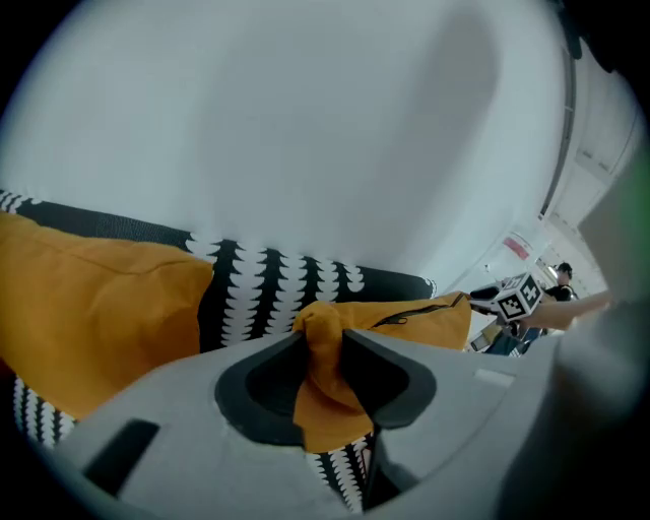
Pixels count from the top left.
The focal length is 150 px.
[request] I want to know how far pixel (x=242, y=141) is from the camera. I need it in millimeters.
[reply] Around 133 millimeters.
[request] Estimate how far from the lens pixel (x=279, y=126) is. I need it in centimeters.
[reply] Around 13.6 centimeters.
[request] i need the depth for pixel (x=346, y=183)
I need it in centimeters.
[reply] Around 20.8 centimeters.
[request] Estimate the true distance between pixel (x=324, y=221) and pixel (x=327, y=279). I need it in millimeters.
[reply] Around 100 millimeters.
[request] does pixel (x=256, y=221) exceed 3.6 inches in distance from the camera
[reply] Yes.
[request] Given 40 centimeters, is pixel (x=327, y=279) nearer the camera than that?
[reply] Yes.
